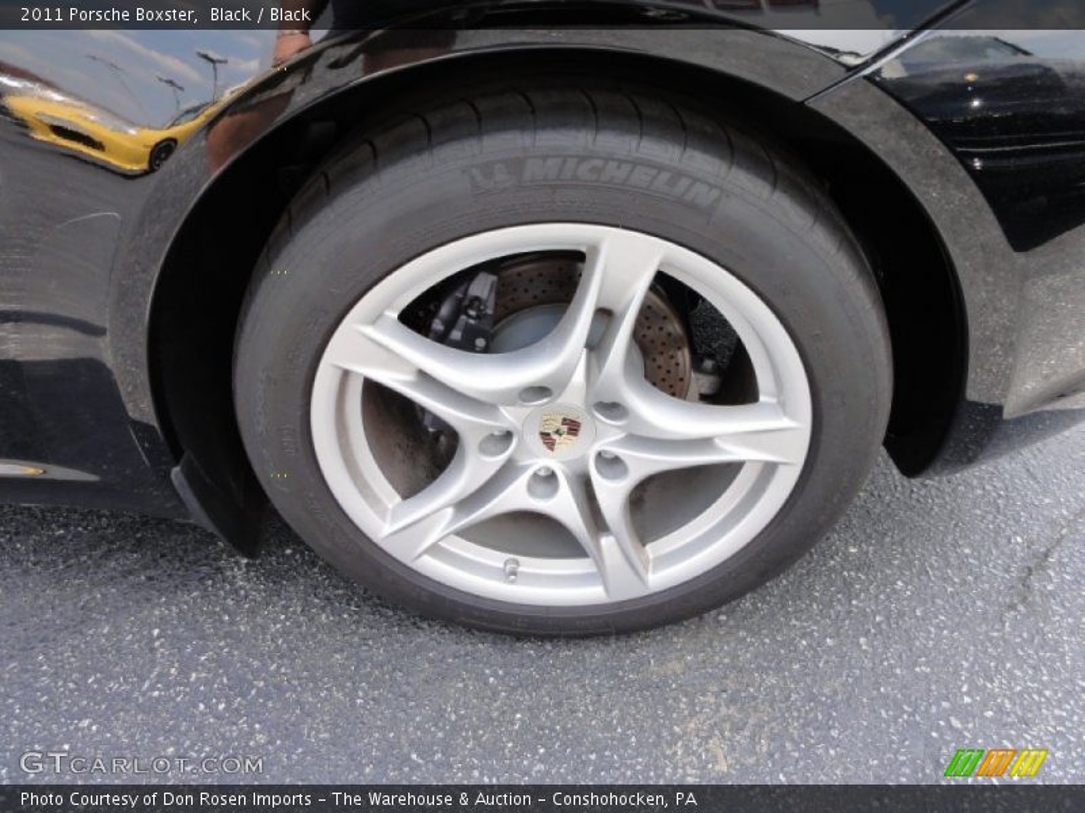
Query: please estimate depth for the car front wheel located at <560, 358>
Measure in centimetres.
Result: Somewhere near 115.5 centimetres.
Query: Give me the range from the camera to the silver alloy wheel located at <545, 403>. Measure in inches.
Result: 46.8 inches or so.
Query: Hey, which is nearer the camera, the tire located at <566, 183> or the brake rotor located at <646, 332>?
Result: Pretty sure it's the tire.
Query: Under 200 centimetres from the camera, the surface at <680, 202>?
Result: Yes
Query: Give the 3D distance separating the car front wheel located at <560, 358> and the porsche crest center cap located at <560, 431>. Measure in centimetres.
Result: That's roughly 9.4 centimetres.
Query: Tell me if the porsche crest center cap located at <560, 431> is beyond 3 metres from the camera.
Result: No
